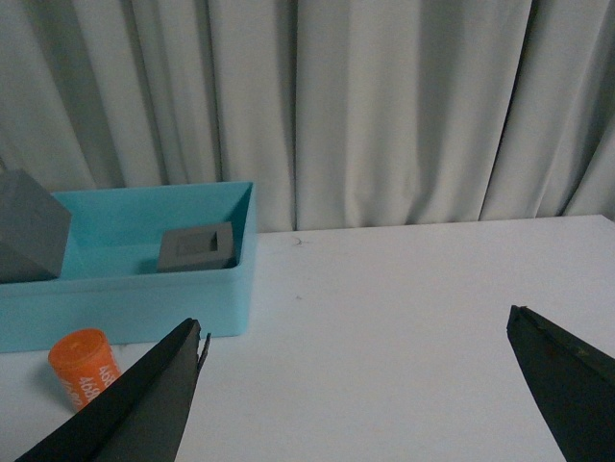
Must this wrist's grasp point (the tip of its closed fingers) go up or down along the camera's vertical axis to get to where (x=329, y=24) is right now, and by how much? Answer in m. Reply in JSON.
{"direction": "up", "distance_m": 0.284}

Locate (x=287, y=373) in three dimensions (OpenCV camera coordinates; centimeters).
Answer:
(-2.2, 14.8, 40.8)

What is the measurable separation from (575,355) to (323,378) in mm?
349

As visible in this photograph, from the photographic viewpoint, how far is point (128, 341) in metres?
0.442

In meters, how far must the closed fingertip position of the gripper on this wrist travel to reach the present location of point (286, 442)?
0.294

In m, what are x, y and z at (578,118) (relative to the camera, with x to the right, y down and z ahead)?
(0.425, -0.183, 0.594)

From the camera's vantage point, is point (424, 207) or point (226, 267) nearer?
point (226, 267)

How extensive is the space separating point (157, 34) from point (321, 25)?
0.203m

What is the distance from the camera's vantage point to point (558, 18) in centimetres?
48.7

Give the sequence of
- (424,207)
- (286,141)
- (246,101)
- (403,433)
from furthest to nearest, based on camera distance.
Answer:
(424,207), (286,141), (246,101), (403,433)

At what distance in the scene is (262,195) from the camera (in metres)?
0.618

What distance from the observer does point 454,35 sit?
1.649 feet

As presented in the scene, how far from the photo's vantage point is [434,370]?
40.8cm

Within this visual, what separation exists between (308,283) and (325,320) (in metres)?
0.076

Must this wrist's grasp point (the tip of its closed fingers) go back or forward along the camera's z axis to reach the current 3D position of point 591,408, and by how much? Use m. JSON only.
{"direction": "back", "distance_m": 0.026}

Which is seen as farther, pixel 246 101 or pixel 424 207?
pixel 424 207

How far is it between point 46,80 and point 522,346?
623 mm

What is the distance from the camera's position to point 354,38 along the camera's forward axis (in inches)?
19.06

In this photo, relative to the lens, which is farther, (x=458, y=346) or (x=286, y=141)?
(x=286, y=141)

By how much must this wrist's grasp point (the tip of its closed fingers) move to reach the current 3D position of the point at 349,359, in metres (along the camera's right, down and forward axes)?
(0.038, 0.114, 0.322)

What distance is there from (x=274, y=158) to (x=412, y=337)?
0.324m

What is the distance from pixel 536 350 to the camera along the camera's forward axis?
89 mm

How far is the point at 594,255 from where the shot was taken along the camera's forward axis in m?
0.577

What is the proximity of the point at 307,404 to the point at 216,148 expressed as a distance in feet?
1.265

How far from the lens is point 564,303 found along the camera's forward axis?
0.492 meters

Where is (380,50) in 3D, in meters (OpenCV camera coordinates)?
(0.097, -0.248, 0.510)

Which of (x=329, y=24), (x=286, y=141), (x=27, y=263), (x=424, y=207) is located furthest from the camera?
(x=424, y=207)
